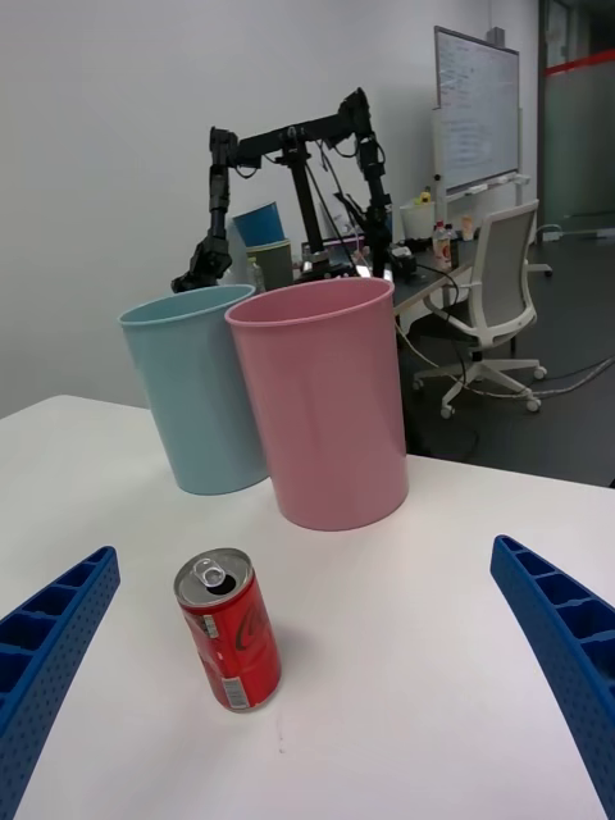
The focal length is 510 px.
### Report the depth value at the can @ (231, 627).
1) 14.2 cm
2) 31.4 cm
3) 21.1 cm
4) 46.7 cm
2)

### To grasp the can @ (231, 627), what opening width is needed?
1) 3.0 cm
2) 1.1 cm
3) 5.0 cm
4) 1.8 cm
3)

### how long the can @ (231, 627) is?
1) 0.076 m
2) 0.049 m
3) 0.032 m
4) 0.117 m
4)

